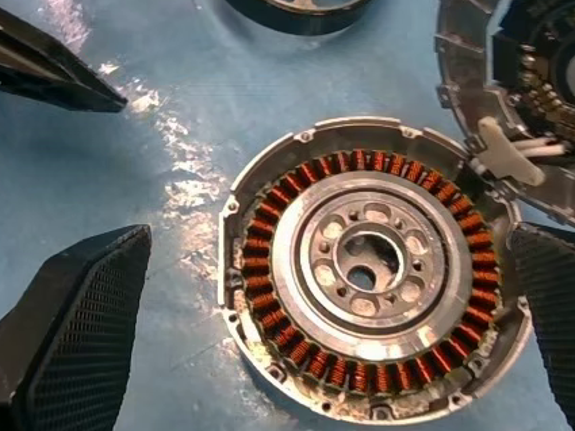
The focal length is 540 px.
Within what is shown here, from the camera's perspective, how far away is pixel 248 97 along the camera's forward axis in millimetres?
221

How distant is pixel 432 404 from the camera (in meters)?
0.149

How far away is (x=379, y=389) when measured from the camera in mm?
152

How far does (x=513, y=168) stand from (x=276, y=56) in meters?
0.113

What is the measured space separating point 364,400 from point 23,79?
0.455 feet

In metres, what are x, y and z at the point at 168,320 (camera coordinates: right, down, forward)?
(-0.041, 0.036, 0.187)

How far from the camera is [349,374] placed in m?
0.155

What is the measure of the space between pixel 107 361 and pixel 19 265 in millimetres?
132

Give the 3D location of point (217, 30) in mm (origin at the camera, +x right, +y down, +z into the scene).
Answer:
(-31, -83, 234)

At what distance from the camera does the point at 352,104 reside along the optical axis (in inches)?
8.68

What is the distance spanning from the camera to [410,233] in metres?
0.171

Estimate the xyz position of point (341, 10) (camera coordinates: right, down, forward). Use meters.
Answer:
(0.023, -0.086, 0.219)

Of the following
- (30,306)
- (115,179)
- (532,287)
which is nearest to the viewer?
(30,306)

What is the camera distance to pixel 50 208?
202mm

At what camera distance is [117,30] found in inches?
9.22

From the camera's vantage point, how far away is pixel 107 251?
0.084 m

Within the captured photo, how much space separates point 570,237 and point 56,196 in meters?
0.178

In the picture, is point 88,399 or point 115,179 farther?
point 115,179

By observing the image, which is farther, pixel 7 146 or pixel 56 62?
pixel 7 146

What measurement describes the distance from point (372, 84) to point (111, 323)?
0.558 ft

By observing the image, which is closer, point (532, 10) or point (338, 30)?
point (532, 10)

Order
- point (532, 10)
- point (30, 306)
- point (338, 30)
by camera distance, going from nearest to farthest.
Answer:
1. point (30, 306)
2. point (532, 10)
3. point (338, 30)

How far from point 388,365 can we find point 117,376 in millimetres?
91
